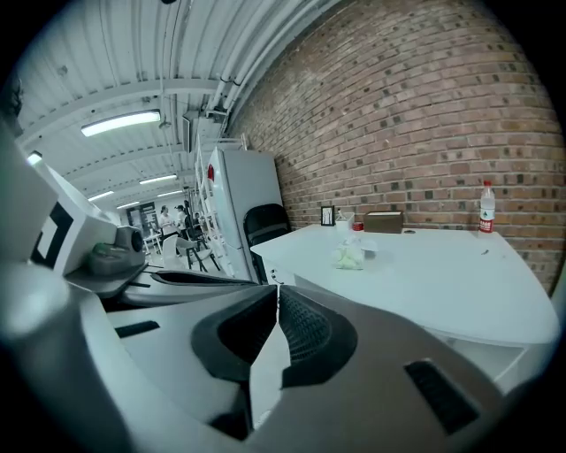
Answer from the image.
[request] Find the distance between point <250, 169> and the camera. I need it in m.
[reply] About 1.088m.
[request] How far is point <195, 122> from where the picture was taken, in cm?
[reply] About 171.0cm.
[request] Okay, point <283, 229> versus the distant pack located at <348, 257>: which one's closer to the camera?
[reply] The distant pack located at <348, 257>.
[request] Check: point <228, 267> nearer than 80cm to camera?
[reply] No.
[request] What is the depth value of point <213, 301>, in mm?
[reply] About 67mm.
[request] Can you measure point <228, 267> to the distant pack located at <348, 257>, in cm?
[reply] About 161.1cm.
